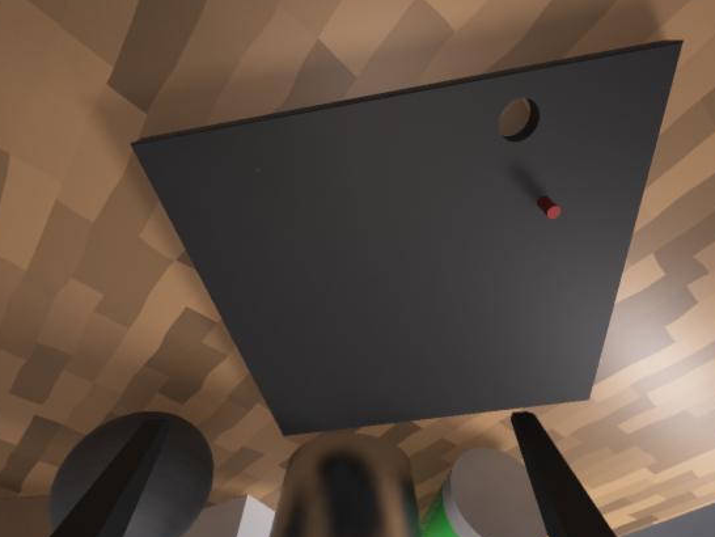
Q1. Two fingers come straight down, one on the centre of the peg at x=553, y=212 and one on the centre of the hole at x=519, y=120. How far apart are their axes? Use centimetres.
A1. 2.9

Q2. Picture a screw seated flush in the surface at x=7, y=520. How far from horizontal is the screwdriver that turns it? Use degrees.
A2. 0

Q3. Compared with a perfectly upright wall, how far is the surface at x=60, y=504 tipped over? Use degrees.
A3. 40

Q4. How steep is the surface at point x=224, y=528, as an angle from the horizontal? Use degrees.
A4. 90

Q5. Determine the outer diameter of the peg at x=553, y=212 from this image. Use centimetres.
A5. 0.4

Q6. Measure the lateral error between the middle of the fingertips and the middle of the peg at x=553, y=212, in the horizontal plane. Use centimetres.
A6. 8.6

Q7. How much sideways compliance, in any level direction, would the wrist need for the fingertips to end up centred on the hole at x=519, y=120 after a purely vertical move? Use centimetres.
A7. 9.5

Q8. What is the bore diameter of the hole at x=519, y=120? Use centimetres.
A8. 1.2

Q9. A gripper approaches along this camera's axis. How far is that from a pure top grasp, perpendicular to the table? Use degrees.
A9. 31

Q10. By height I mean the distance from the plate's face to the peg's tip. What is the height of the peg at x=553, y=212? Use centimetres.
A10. 0.9

